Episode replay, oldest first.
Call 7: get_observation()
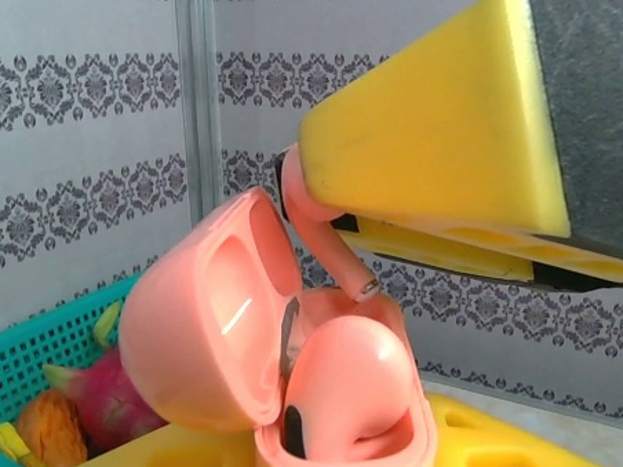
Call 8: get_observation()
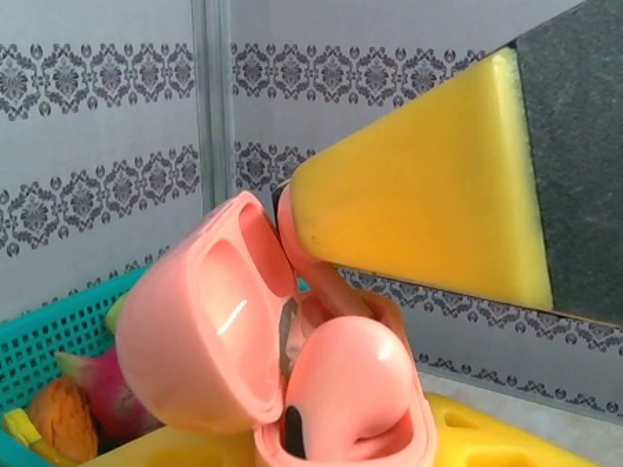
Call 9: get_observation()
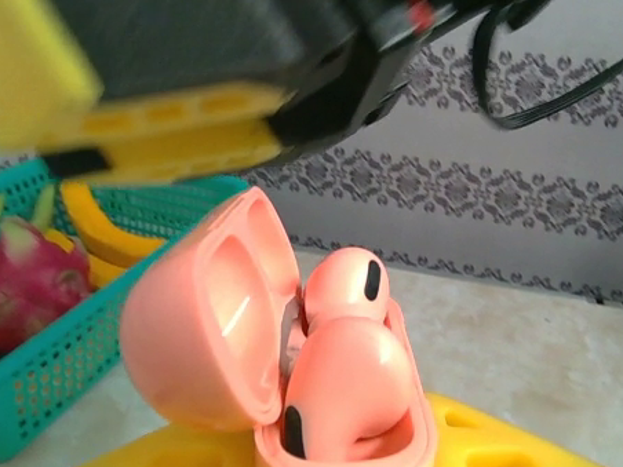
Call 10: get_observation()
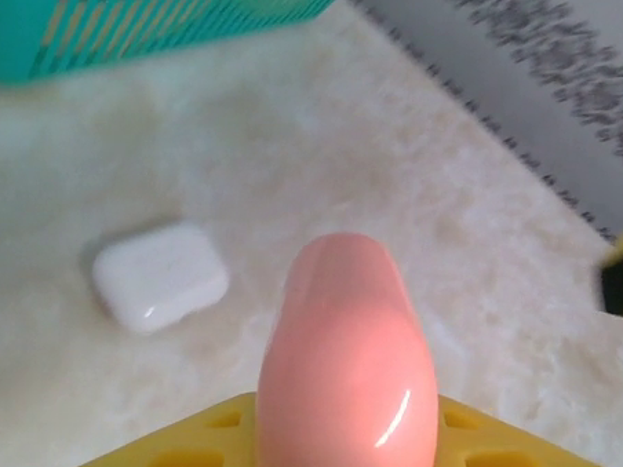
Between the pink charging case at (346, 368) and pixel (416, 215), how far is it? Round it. ~14 inches
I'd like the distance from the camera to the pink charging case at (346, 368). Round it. ~2 inches
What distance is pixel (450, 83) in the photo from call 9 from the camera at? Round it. ~23 inches
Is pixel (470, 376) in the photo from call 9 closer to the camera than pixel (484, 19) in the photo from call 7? No
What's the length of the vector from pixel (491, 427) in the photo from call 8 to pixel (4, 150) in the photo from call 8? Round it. ~23 inches
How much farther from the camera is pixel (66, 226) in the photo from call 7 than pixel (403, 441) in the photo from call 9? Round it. 22 inches
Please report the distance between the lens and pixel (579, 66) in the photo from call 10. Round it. ~20 inches
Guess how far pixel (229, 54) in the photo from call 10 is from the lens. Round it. ~15 inches
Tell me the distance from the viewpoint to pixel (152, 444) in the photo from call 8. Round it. ~3 inches
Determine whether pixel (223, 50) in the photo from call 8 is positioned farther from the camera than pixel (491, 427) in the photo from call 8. Yes
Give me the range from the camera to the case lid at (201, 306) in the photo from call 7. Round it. ~2 inches
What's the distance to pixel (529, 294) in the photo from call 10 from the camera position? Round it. ~16 inches
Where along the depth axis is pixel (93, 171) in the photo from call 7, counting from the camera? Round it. ~25 inches
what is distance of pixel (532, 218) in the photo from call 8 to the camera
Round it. ~3 inches
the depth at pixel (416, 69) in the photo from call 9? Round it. ~24 inches
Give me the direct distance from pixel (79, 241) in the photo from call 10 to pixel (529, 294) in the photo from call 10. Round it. ~12 inches
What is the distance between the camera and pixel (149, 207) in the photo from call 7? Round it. ~29 inches
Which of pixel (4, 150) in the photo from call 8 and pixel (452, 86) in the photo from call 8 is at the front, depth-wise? Pixel (452, 86) in the photo from call 8
